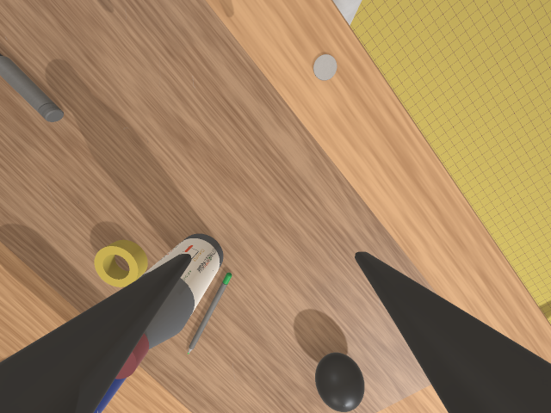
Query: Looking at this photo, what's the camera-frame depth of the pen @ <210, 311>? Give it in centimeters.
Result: 29.2 cm
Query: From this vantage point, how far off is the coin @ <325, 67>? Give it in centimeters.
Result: 22.4 cm
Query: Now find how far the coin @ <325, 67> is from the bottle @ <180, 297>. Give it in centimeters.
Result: 23.9 cm
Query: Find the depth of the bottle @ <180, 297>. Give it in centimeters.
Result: 18.0 cm
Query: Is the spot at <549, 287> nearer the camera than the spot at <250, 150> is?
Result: no
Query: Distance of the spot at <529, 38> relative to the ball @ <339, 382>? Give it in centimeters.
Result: 128.6 cm
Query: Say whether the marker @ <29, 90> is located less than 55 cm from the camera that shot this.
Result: yes
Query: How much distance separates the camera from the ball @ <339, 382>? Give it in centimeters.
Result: 25.5 cm
